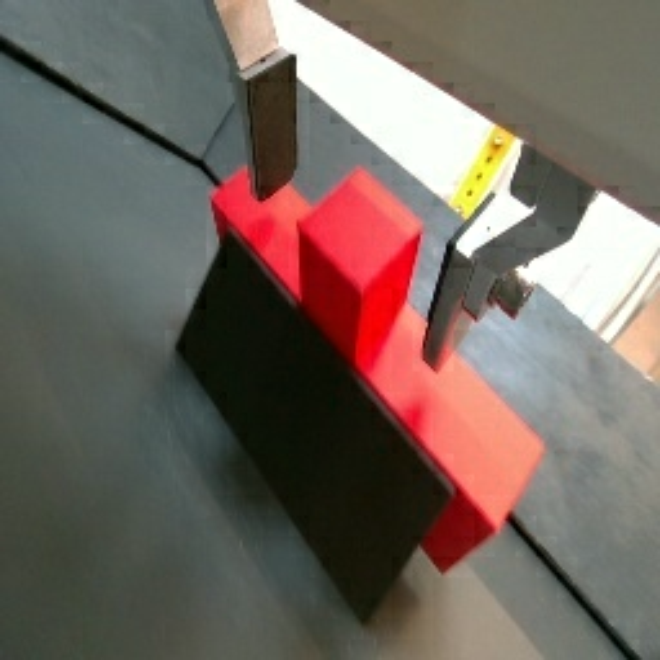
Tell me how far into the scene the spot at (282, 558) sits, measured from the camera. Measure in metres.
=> about 0.138m
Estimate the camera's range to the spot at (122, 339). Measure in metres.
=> about 0.163m
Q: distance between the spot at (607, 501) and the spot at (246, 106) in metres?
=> about 0.370m
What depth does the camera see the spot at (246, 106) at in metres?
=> about 0.135m
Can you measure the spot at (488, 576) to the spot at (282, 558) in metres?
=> about 0.155m
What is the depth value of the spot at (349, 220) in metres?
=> about 0.135m
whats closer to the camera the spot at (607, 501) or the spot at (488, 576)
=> the spot at (488, 576)
